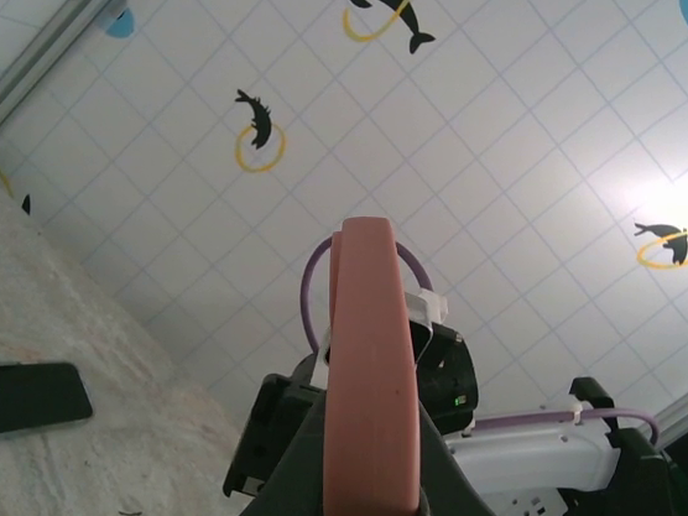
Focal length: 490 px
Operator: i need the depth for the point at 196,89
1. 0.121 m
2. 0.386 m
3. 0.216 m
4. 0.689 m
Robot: 4
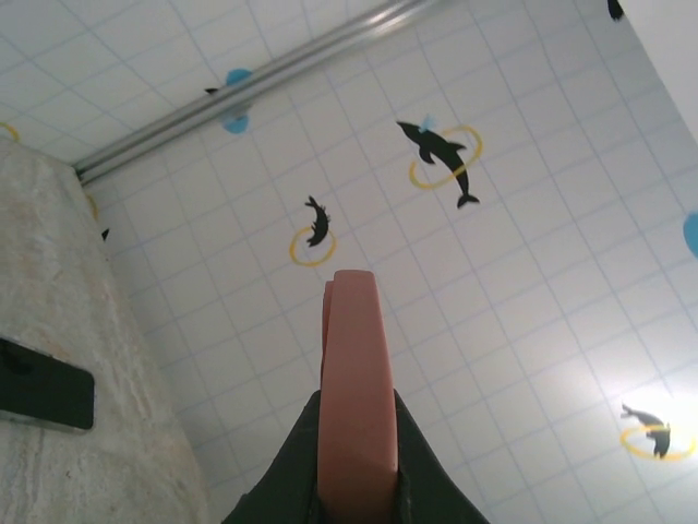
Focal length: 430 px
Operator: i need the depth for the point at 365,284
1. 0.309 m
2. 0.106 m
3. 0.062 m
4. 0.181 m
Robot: 2
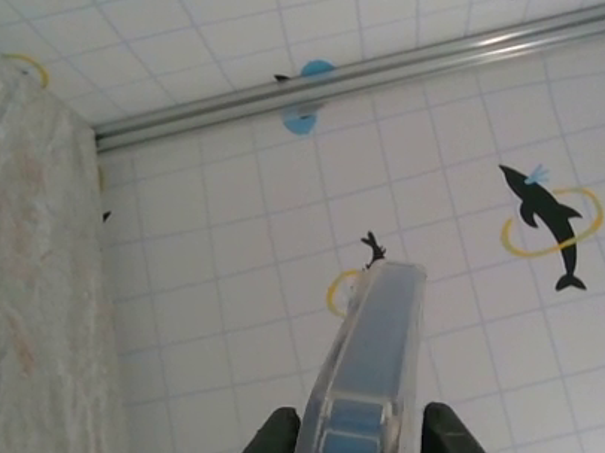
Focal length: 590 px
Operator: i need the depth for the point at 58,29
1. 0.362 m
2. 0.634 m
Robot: 2
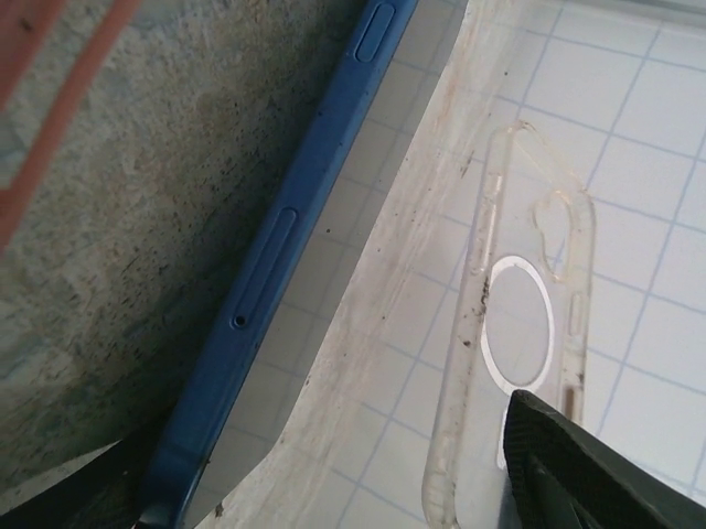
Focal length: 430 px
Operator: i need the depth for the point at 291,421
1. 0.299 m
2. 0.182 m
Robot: 2
